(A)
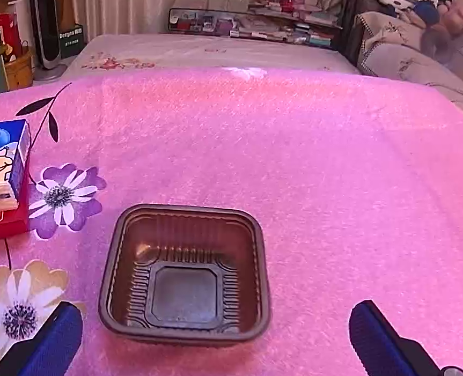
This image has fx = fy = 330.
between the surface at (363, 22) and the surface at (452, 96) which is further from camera the surface at (363, 22)
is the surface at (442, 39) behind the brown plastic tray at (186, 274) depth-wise yes
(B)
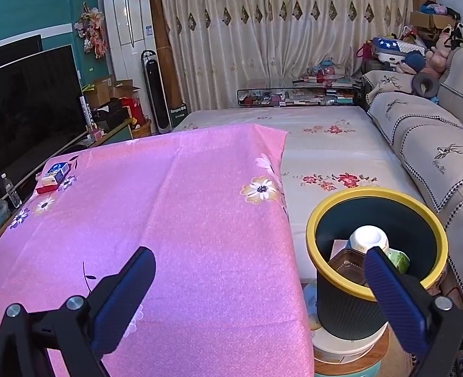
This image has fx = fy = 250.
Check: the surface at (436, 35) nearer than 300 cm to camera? yes
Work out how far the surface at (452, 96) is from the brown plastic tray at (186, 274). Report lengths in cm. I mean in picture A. 156.5 cm
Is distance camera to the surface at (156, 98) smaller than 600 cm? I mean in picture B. yes
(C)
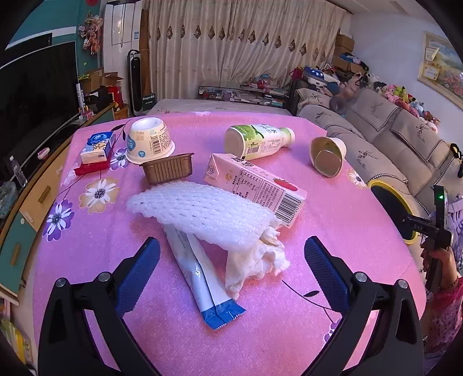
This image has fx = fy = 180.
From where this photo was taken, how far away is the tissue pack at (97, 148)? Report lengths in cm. 23.3 cm
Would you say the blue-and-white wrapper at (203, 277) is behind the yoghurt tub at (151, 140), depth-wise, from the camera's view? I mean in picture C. no
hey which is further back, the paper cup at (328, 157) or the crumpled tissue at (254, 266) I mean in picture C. the paper cup
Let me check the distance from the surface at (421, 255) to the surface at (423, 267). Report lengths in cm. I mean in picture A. 1.0 cm
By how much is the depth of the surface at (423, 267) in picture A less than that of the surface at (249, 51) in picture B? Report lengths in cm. 241.7 cm
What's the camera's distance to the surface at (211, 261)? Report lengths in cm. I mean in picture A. 16.2 cm
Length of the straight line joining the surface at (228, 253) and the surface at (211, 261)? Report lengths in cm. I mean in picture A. 1.0 cm
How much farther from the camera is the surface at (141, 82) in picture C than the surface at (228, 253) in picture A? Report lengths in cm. 161.8 cm
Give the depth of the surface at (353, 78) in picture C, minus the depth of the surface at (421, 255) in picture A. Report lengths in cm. 137.3 cm
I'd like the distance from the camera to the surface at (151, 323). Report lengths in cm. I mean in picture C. 11.3 cm
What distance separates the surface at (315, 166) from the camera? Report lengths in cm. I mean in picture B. 138.5 cm
